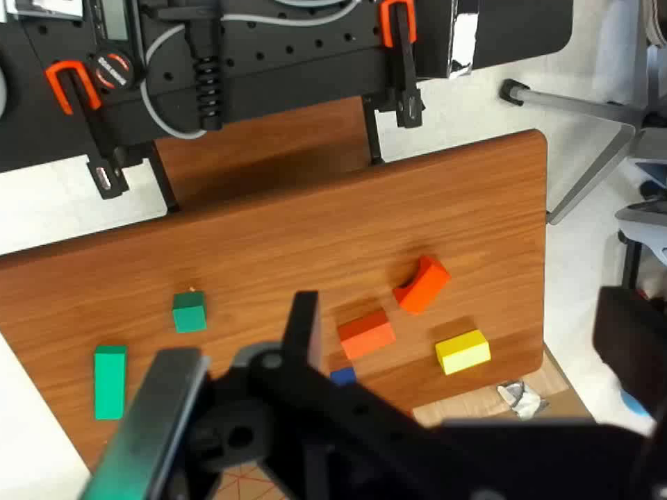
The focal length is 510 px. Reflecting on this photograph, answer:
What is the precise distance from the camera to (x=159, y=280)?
54.3cm

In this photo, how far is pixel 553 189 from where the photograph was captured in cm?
146.4

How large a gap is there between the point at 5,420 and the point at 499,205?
5.006 feet

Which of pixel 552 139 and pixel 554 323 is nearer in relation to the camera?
pixel 552 139

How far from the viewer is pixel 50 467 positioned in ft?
5.229

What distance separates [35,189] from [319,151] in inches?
28.52

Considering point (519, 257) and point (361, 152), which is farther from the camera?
point (361, 152)

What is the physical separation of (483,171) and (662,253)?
0.596 meters

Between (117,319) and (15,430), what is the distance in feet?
4.089

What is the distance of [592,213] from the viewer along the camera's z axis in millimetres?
1522

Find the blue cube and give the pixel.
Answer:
(343,376)

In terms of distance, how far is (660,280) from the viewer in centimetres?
163.1

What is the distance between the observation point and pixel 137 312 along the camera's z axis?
1.821 ft

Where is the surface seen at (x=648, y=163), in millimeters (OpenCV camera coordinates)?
(587, -161, 908)

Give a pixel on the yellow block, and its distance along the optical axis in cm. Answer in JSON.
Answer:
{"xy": [463, 353], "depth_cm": 62.9}

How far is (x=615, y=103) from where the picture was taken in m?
1.341

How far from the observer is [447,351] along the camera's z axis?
0.631m

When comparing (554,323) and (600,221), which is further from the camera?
(554,323)

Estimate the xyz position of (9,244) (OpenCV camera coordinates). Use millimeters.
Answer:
(-762, -12, 1268)
